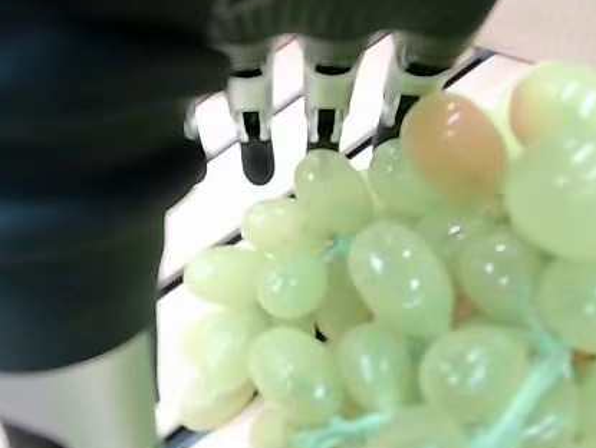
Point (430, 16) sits 8.3 centimeters from the camera.
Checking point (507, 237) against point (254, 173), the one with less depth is point (507, 237).
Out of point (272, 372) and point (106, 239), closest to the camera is point (106, 239).
